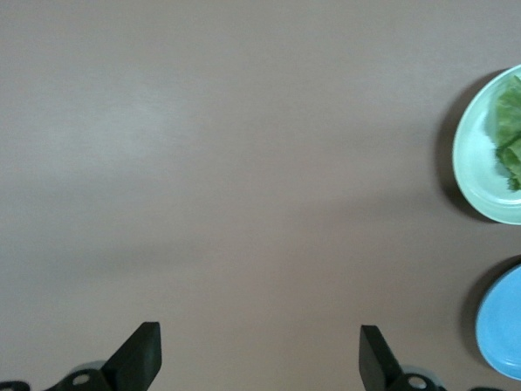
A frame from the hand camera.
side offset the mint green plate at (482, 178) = Right 0.271 m.
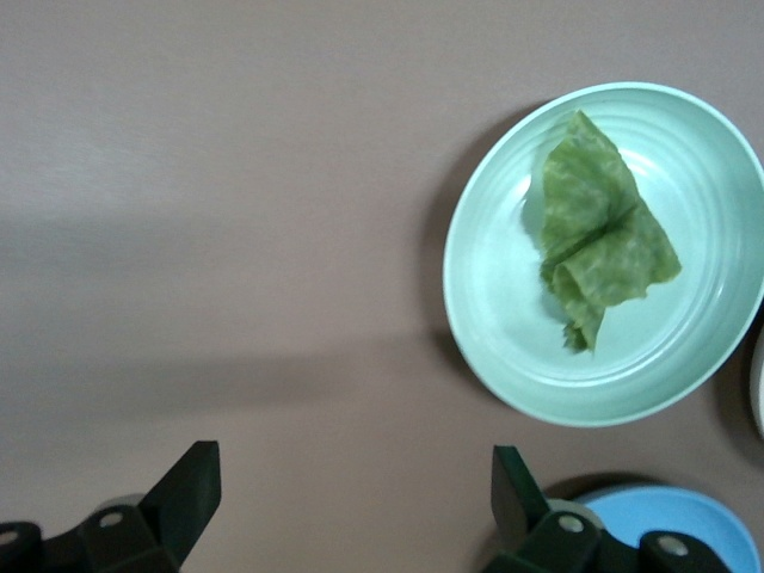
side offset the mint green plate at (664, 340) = Right 0.192 m.
